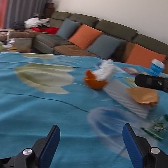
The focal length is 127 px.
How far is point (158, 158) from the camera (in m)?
0.07
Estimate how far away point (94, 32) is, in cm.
175.2
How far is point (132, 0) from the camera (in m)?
1.55
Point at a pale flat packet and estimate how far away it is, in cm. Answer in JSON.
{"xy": [124, 99], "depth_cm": 26.9}
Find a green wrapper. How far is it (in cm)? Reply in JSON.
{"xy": [156, 126], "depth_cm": 22.8}
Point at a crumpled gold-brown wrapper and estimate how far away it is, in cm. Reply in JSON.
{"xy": [143, 95], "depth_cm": 27.0}
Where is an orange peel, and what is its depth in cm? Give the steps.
Position in the image: (95, 82)
Endpoints: (85, 76), (104, 87)
Size in pixels = √((104 - 85)² + (87 - 76)²) = 22 px
Real size ≈ 5.3 cm
Distance from the camera = focal length × real size / size in pixels = 127 × 5.3 / 22 = 30.6 cm
